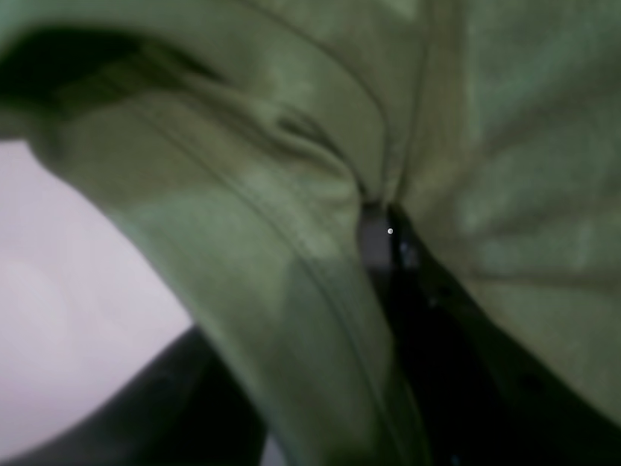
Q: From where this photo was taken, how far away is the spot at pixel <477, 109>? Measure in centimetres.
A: 10.5 centimetres
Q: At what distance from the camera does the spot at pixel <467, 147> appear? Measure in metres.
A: 0.106 metres
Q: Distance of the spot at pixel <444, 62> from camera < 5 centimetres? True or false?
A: false
